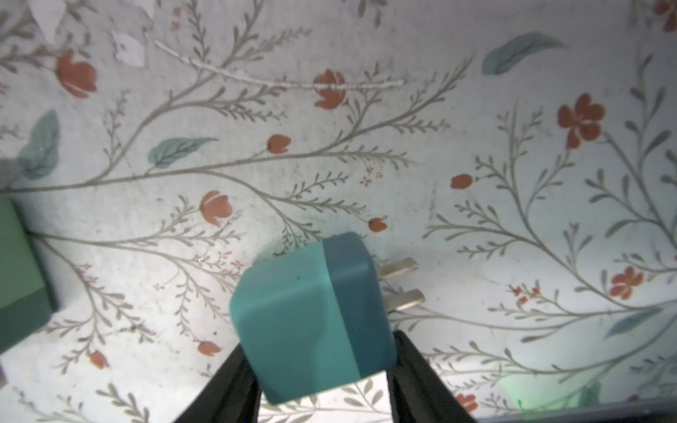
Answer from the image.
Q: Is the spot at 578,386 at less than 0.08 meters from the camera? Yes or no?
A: no
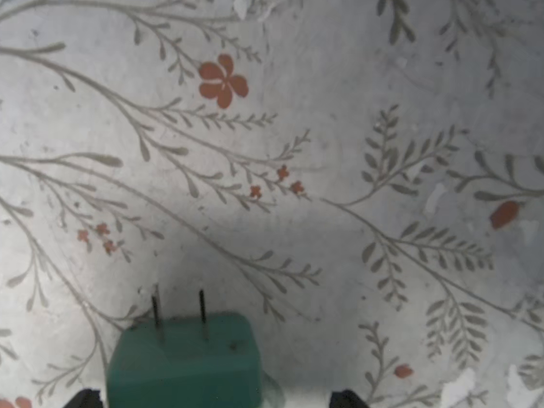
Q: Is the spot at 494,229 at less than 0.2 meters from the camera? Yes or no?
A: yes
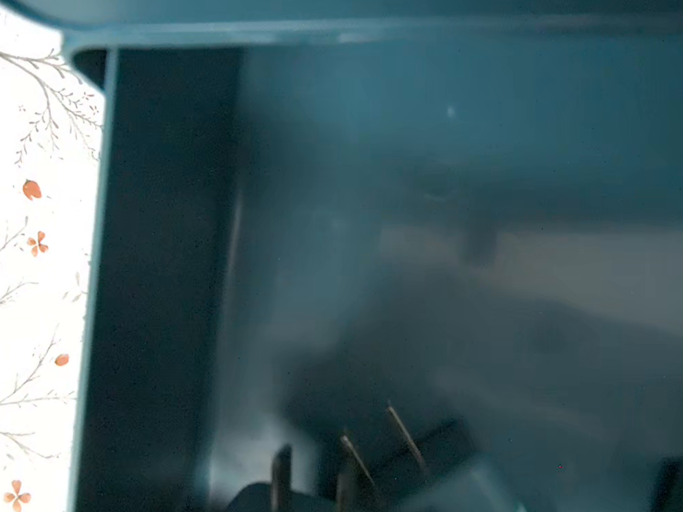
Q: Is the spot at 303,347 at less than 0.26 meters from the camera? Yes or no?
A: yes
